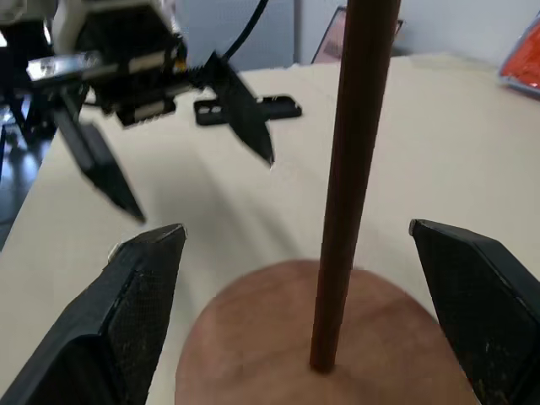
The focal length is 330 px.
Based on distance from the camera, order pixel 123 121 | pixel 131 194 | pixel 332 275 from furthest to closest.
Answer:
pixel 123 121 → pixel 131 194 → pixel 332 275

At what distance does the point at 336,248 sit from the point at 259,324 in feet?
0.310

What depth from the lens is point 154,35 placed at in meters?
0.168

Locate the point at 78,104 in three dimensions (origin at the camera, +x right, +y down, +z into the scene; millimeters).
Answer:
(-96, -50, 169)

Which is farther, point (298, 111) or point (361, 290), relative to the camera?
point (298, 111)

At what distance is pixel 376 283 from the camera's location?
205 mm

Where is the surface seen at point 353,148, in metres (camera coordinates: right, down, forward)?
(0.023, -0.014, 0.088)

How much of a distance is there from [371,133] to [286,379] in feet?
0.413

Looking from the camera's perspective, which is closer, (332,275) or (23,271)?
(332,275)

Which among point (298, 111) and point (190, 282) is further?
point (298, 111)

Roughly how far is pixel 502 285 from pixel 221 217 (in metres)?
0.228

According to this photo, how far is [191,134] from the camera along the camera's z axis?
1.346 ft

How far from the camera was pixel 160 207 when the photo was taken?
289 mm

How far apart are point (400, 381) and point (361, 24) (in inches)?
6.08

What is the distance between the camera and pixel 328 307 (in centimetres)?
12.9

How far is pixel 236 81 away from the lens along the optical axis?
192 millimetres

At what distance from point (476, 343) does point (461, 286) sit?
0.041 feet

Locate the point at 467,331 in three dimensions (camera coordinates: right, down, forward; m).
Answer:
(0.046, 0.029, 0.074)

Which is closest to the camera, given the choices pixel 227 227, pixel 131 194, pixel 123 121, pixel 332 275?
pixel 332 275

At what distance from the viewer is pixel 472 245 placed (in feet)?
0.241

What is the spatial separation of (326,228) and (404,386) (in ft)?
0.333

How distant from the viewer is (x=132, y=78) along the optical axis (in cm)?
17.8

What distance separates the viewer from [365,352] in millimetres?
168
